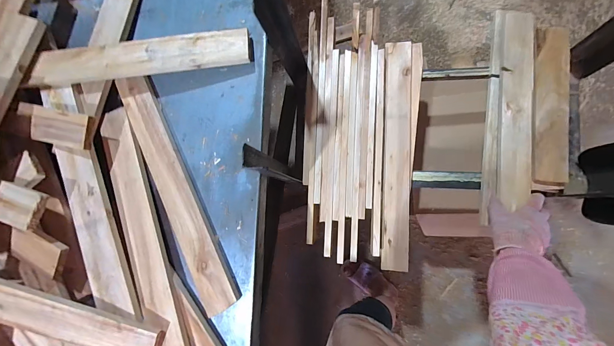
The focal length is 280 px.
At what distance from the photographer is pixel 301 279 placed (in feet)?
3.80

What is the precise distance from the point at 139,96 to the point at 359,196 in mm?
479

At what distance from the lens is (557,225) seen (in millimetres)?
1012

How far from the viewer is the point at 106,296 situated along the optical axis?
482 millimetres

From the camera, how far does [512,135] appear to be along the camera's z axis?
1.938 feet

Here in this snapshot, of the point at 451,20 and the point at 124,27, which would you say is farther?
the point at 451,20

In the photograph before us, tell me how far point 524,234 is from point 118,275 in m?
0.71

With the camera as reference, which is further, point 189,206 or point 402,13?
point 402,13

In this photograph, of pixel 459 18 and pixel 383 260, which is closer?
pixel 383 260

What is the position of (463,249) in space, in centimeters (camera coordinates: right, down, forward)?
(57.8, 28.0, 103.2)

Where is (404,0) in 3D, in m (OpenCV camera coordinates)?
(0.386, -0.683, 1.113)

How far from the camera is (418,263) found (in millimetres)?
1084

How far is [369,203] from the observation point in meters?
0.63

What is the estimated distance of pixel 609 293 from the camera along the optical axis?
0.94 m

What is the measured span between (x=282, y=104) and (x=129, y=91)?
0.36 meters

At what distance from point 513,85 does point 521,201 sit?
24.7 cm

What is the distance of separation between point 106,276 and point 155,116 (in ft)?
0.95

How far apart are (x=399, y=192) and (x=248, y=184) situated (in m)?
0.35

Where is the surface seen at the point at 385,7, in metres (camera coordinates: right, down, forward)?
(0.316, -0.664, 1.124)

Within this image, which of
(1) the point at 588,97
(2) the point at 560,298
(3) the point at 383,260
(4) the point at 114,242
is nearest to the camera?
(2) the point at 560,298

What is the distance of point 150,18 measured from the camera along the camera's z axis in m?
0.52

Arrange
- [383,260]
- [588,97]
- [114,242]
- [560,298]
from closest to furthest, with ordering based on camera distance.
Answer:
1. [560,298]
2. [114,242]
3. [383,260]
4. [588,97]

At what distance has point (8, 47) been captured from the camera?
0.48 meters
